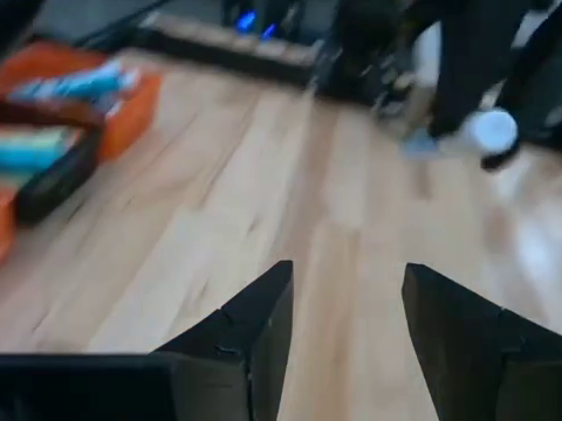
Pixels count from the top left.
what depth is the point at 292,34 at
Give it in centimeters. approximately 266.0 centimeters
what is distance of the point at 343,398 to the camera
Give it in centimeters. approximately 24.9 centimeters
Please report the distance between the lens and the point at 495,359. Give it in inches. approximately 2.3 inches
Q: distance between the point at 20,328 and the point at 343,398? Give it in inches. approximately 8.6 inches
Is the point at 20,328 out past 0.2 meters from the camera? yes
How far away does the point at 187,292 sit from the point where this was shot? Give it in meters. approximately 0.299 meters
